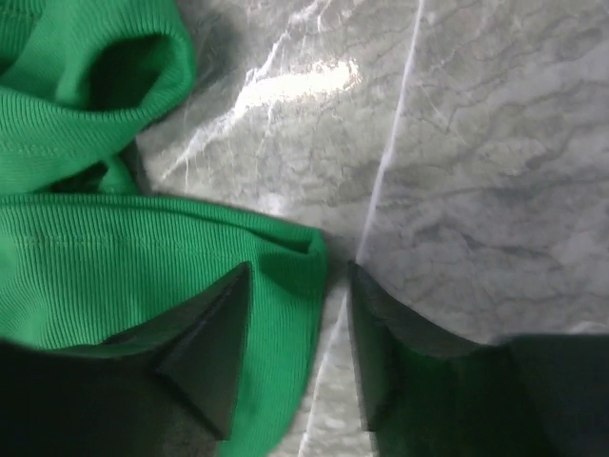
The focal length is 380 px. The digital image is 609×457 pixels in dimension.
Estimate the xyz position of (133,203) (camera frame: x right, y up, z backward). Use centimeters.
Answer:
(-7.5, 1.0, -15.6)

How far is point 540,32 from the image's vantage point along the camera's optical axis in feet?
0.351

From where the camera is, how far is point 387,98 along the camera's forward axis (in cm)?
12.5

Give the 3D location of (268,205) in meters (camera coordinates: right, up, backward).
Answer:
(-0.018, 0.009, -0.153)

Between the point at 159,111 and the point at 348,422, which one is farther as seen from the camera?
the point at 348,422

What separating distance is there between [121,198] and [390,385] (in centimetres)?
13.3

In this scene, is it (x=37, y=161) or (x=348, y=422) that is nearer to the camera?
(x=37, y=161)

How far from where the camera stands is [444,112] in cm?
12.2

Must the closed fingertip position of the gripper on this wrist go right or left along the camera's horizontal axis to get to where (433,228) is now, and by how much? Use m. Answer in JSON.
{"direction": "right", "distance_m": 0.049}

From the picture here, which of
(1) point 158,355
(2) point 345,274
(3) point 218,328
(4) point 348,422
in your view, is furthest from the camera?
(4) point 348,422

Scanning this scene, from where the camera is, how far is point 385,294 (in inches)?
4.24

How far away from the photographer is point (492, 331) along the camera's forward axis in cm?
14.1

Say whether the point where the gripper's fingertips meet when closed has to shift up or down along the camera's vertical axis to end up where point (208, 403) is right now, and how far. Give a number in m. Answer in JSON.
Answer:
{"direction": "down", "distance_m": 0.025}

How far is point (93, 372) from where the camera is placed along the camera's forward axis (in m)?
0.046

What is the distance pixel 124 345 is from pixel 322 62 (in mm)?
105

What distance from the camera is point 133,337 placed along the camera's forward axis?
0.254 feet

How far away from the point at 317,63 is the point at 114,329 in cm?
13.5

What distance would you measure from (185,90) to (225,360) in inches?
3.54

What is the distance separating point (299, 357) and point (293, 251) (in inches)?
2.00

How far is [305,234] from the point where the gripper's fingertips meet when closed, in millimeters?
16

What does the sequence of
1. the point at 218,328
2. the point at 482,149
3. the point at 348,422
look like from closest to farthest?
the point at 218,328 < the point at 482,149 < the point at 348,422

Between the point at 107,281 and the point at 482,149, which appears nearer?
the point at 482,149

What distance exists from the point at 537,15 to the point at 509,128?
3.1cm

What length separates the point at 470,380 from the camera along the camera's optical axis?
0.043 meters

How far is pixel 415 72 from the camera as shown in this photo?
0.120 meters

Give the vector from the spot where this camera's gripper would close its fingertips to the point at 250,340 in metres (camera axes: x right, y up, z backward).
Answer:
(-0.022, -0.032, -0.016)

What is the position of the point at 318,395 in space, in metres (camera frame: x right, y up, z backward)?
(0.003, -0.081, -0.179)
